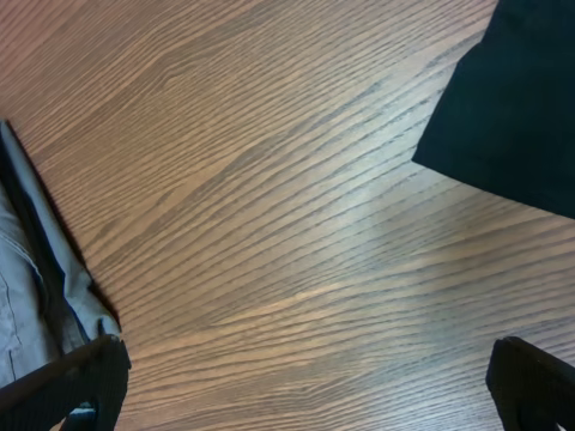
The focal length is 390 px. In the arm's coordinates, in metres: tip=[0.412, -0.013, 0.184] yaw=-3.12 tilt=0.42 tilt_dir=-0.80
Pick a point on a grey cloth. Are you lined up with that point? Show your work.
Grey cloth: at (17, 311)
Going straight down, the gripper lands at: (387, 230)
Gap right in the image ≈ -0.378 m
Gap up in the image ≈ -0.107 m
Image right, in the arm's axes = (cos(yaw), sin(yaw)) = (cos(-3.12), sin(-3.12)) = (-1.000, -0.022)
Image up, in the arm's axes = (-sin(yaw), cos(yaw)) = (0.022, -1.000)
Move = gap right * image right + gap up * image up = -0.378 * (-1.000, -0.022) + (-0.107) * (0.022, -1.000) = (0.376, 0.115) m
Target = tip + move = (0.412, -0.013) + (0.376, 0.115) = (0.788, 0.102) m
Distance to move = sqrt(0.376^2 + 0.115^2) = 0.393 m
Lined up (within 0.02 m)? 0.393 >= 0.02, so no
